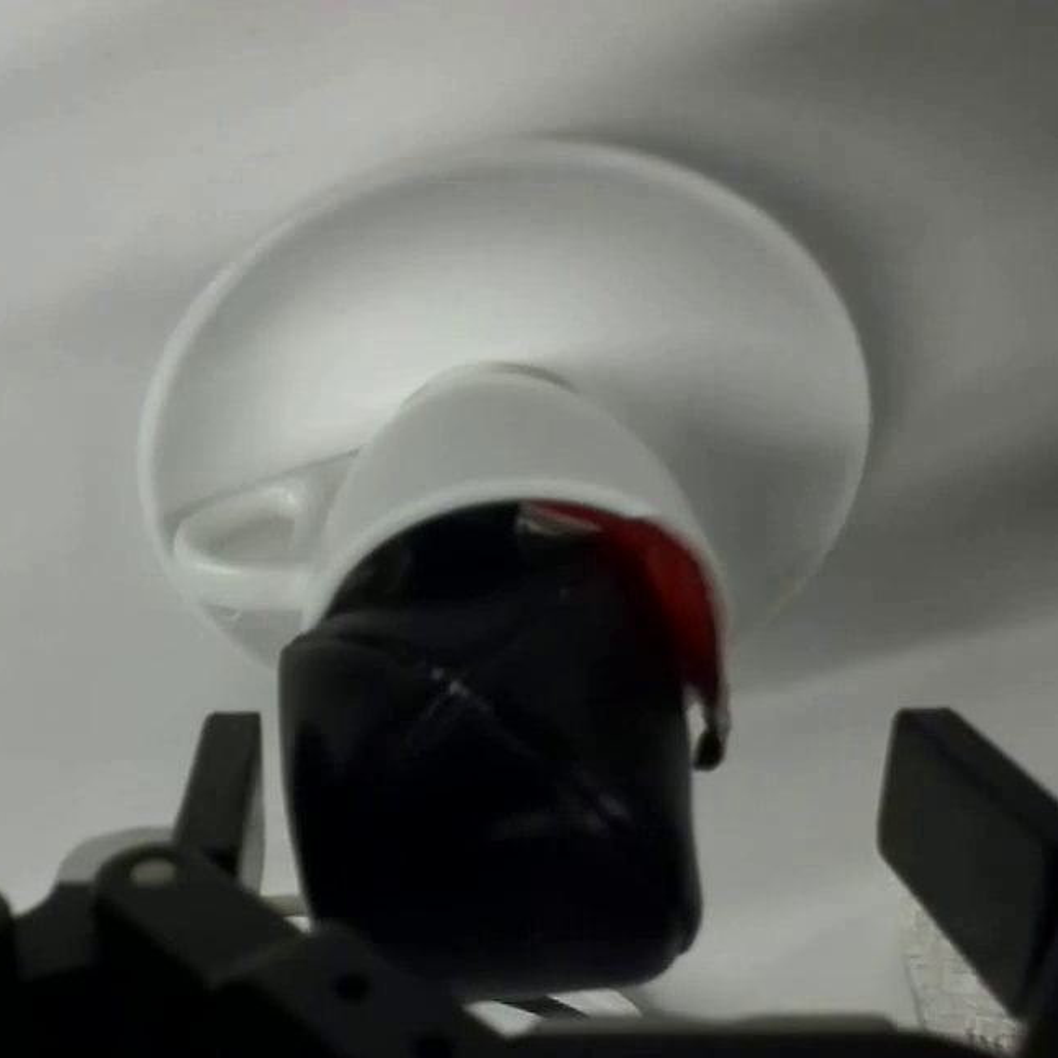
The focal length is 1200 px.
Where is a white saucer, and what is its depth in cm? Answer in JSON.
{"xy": [569, 259], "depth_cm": 17.8}
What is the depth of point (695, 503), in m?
0.206
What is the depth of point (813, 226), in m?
0.187
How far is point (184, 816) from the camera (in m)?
0.130
